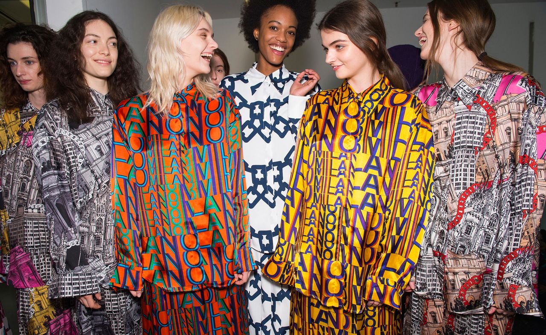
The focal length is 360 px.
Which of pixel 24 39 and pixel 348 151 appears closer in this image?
pixel 348 151

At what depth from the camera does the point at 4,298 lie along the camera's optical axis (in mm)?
3049

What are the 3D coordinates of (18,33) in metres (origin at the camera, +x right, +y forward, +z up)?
(-1.42, 2.04, 0.75)

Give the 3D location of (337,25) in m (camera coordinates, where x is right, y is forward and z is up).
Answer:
(0.26, 1.47, 0.57)

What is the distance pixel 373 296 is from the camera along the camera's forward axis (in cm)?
136

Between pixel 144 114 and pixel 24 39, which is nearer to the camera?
pixel 144 114

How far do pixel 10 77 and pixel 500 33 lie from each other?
5.08m

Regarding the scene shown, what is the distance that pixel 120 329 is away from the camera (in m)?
1.56

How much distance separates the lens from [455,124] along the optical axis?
1450 millimetres

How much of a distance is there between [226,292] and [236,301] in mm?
72

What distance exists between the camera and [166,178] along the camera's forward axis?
1438 mm

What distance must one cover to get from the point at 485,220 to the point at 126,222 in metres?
1.39

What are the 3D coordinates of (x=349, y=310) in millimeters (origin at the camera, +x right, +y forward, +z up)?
(298, 1409, -551)

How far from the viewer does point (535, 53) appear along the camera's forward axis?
4422 mm

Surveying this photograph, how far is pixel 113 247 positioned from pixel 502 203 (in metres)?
1.57

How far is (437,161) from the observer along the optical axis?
1.50 meters

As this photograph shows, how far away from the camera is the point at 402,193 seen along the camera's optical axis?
4.46 ft

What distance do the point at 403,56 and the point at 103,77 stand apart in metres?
1.65

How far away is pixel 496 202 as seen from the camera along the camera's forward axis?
140cm

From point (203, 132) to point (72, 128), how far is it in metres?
0.56
